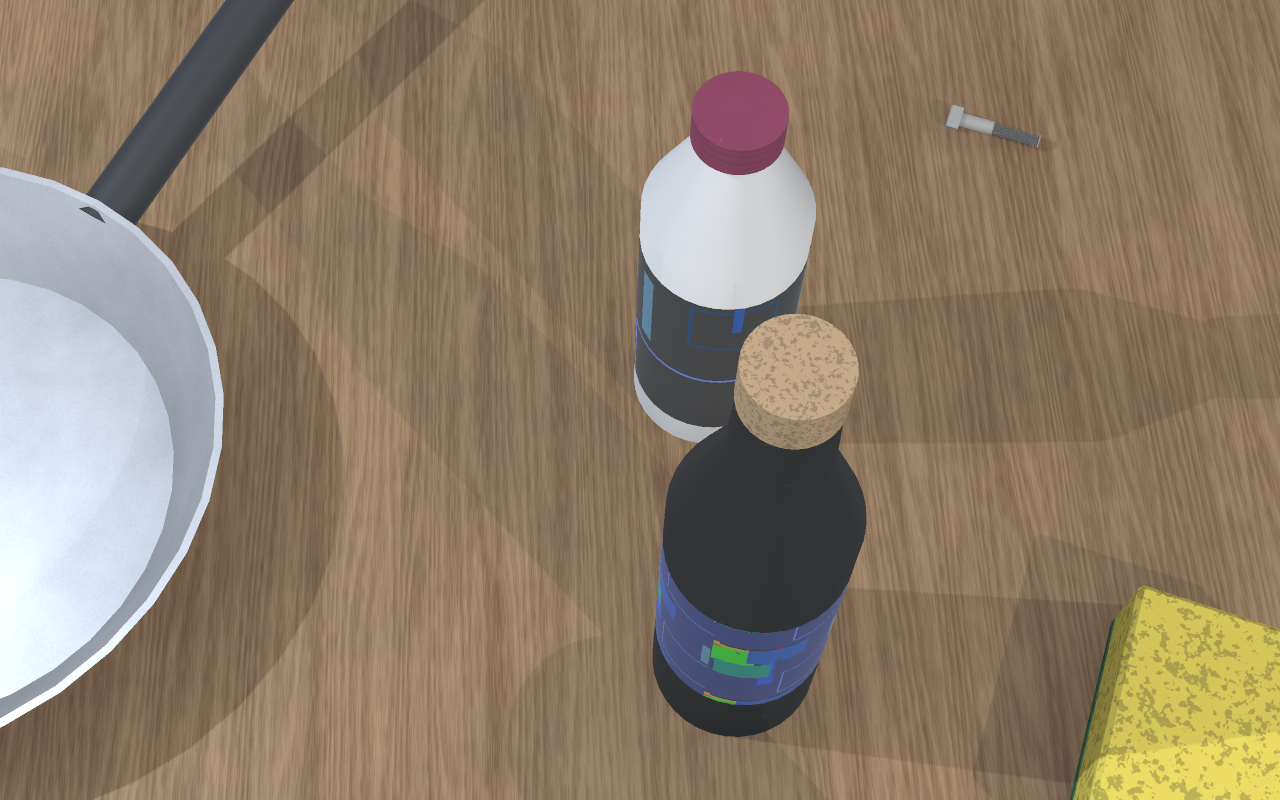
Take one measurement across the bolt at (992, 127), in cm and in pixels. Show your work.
Actual size ≈ 4.0 cm
Edge pixels: (949, 115), (1039, 141)
Apparent size = sqrt((1039 - 949)^2 + (141 - 115)^2) = 94 px
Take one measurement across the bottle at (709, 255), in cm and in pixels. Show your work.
Actual size ≈ 5.6 cm
Edge pixels: (639, 252), (806, 261)
Apparent size = sqrt((806 - 639)^2 + (261 - 252)^2) = 167 px
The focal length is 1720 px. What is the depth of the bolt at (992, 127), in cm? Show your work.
Depth = focal length * actual size / apparent size = 1720 * 4.0 / 94 = 73.2 cm
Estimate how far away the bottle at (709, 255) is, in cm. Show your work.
Depth = focal length * actual size / apparent size = 1720 * 5.6 / 167 = 57.7 cm
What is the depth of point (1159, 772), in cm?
57.9
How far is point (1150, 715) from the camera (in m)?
0.588
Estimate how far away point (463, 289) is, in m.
0.702
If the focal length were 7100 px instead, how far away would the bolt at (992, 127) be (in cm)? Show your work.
Depth = focal length * actual size / apparent size = 7100 * 4.0 / 94 = 302.1 cm
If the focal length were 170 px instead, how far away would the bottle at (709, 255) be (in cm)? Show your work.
Depth = focal length * actual size / apparent size = 170 * 5.6 / 167 = 5.7 cm
